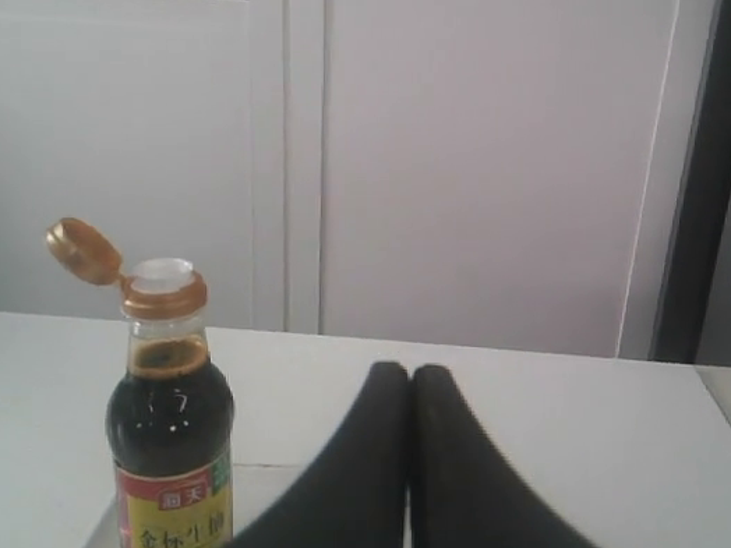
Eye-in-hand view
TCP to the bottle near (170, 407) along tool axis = 203 millimeters
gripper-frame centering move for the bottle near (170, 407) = Left by 120 millimeters and down by 138 millimeters
